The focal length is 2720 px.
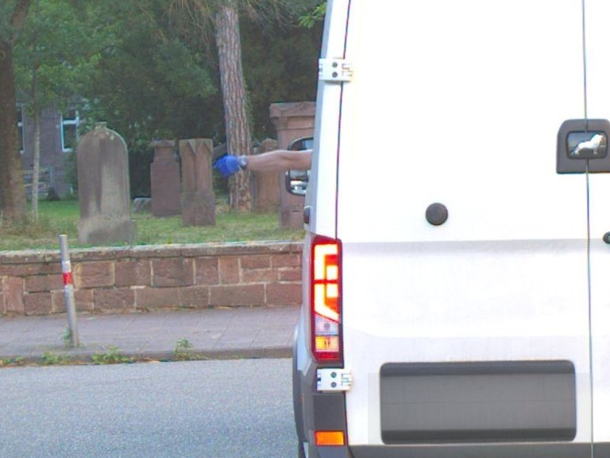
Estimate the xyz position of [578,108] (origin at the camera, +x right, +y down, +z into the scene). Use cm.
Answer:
(91, -40, 901)

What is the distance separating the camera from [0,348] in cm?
2301

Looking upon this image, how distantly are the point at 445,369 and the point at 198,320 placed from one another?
15653mm

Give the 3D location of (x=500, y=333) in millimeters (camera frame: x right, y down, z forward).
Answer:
(650, 345, 9039)

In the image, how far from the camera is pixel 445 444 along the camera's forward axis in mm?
9066

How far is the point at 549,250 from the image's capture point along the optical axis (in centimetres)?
907

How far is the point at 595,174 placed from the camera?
29.5 ft

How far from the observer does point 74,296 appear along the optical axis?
25.7 metres

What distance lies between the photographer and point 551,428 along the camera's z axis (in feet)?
29.6

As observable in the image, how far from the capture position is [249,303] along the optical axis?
1005 inches

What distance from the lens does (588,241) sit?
29.7 feet

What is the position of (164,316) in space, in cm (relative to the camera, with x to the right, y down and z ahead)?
(-130, 80, 2528)

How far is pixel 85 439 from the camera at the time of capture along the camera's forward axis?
50.5ft
